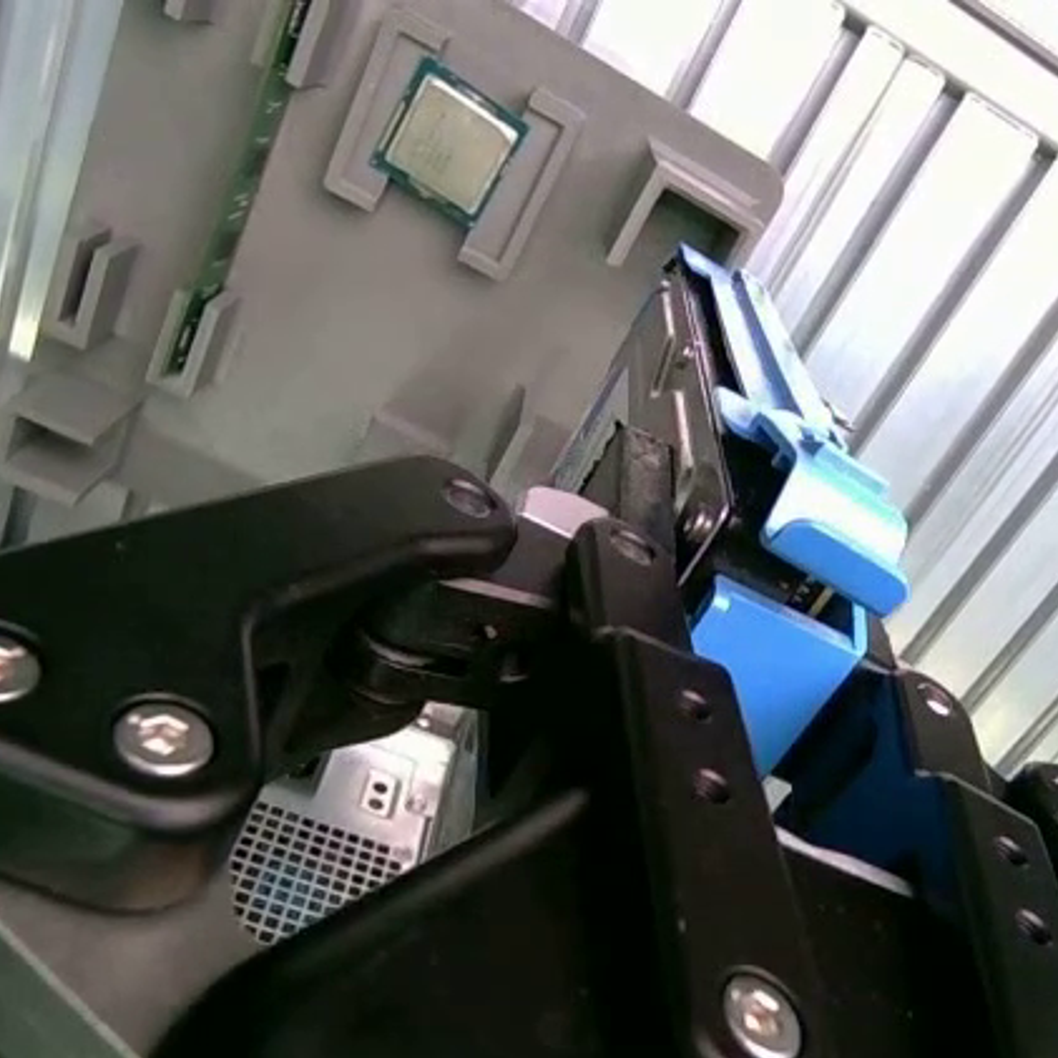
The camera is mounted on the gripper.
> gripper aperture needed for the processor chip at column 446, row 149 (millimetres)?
36 mm
